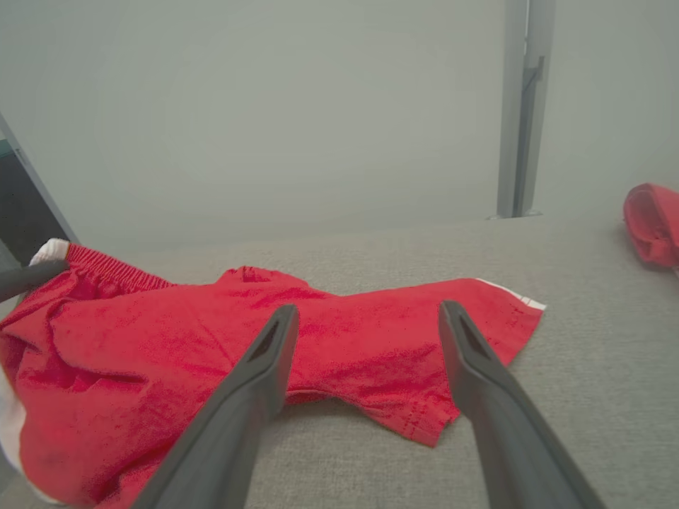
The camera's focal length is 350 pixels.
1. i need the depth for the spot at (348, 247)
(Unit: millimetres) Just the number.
383
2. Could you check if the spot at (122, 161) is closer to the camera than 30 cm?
no
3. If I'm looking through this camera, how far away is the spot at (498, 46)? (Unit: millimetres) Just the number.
543
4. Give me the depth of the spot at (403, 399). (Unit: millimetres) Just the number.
180
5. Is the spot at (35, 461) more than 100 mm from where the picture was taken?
yes
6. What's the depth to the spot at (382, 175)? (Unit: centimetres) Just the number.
67.1
